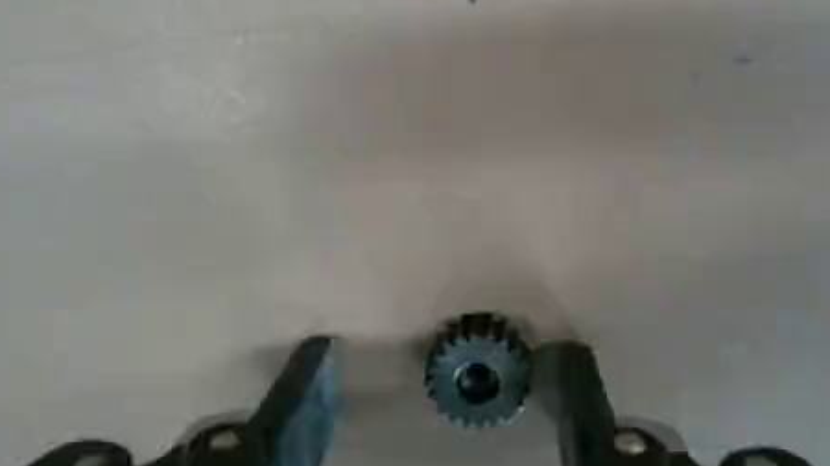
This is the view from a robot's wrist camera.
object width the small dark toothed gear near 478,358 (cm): 2.1
